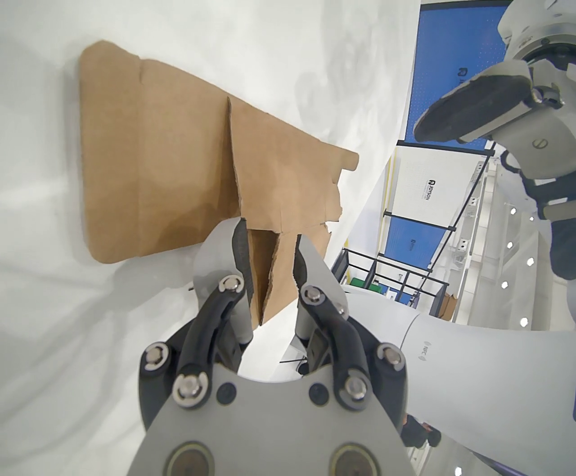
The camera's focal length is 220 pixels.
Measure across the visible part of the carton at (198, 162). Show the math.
Physical size ≈ 8.8 cm
Edge pixels: (161, 251), (228, 93)
Size in the image = sqrt((228 - 161)^2 + (251 - 93)^2) = 172 px
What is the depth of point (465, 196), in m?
2.898
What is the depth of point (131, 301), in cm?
10.3
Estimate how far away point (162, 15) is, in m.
0.075
